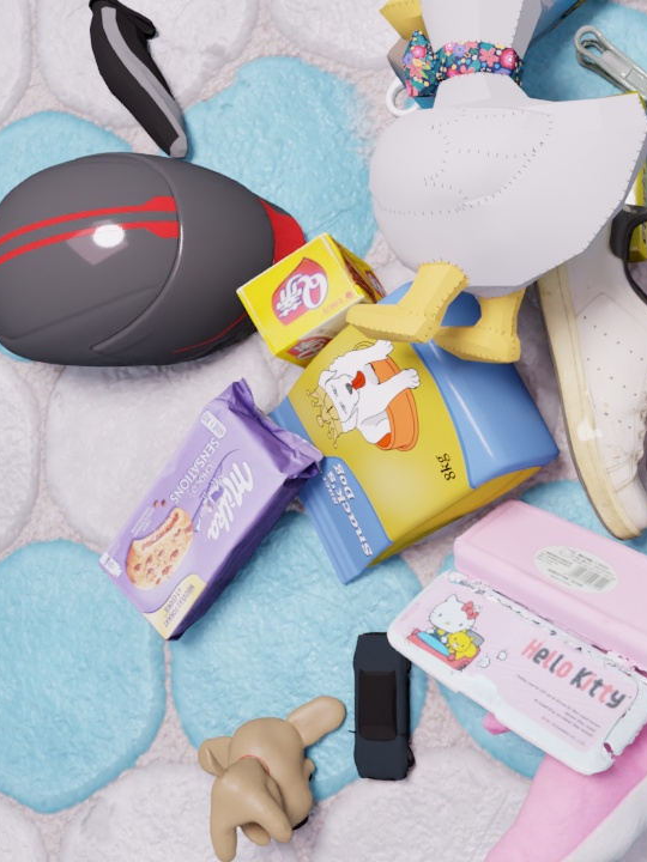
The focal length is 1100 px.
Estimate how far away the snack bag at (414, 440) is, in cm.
83.1
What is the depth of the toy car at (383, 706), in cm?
83.8
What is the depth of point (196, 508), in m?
0.841
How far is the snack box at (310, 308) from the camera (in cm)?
84.3
